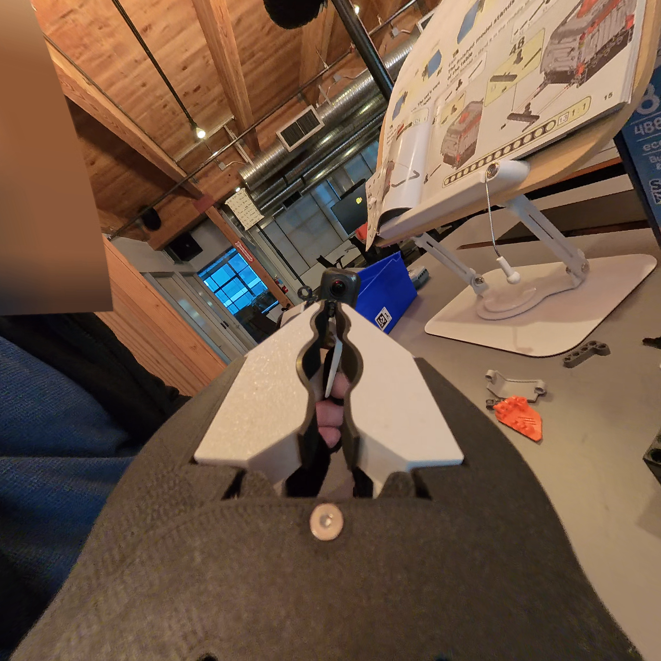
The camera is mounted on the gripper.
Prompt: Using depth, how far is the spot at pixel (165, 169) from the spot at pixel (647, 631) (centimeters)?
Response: 455.3

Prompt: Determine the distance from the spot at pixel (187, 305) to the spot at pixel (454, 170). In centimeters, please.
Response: 518.9

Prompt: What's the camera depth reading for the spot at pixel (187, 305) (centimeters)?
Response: 477.2

